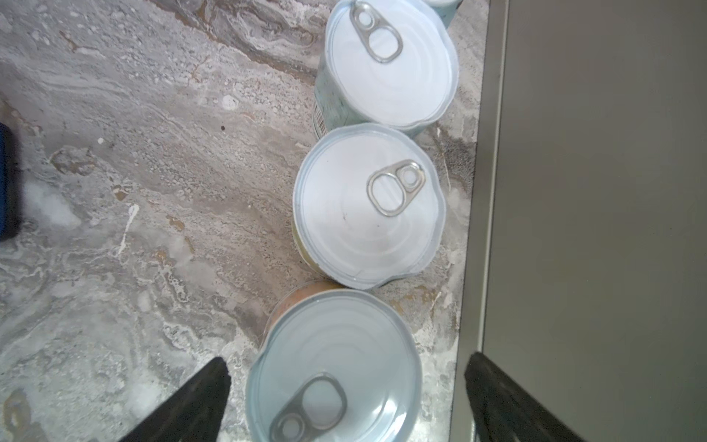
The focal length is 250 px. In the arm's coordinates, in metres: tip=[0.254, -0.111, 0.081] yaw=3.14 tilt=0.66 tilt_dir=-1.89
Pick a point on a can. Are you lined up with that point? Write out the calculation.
Can: pixel (369, 206)
Going straight down, the gripper lands at: (337, 360)
Gap right in the picture ≈ 0.016 m
Gap up in the picture ≈ 0.063 m
Picture right, in the arm's axes = (cos(yaw), sin(yaw)) = (cos(3.14), sin(3.14)) = (-1.000, 0.002)
Picture up, in the arm's axes = (-sin(yaw), cos(yaw)) = (-0.002, -1.000)
Move = gap right × picture right + gap up × picture up = 0.016 × (-1.000, 0.002) + 0.063 × (-0.002, -1.000) = (-0.016, -0.063) m
Goal = tip + move = (0.254, -0.111) + (-0.016, -0.063) = (0.238, -0.174) m
Distance to move = √((-0.016)² + (-0.063)²) = 0.065 m
Lined up (within 0.02 m)? 0.065 ≥ 0.02, so no
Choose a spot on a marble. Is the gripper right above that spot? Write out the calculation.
Marble: pixel (155, 100)
Going straight down, the gripper lands at: (337, 360)
Gap right in the picture ≈ -0.105 m
Gap up in the picture ≈ 0.136 m
Picture right, in the arm's axes = (cos(yaw), sin(yaw)) = (cos(3.14), sin(3.14)) = (-1.000, 0.002)
Picture up, in the arm's axes = (-sin(yaw), cos(yaw)) = (-0.002, -1.000)
Move = gap right × picture right + gap up × picture up = -0.105 × (-1.000, 0.002) + 0.136 × (-0.002, -1.000) = (0.105, -0.136) m
Goal = tip + move = (0.254, -0.111) + (0.105, -0.136) = (0.359, -0.247) m
Distance to move = √(0.105² + (-0.136)²) = 0.172 m
Lined up (within 0.02 m)? 0.172 ≥ 0.02, so no
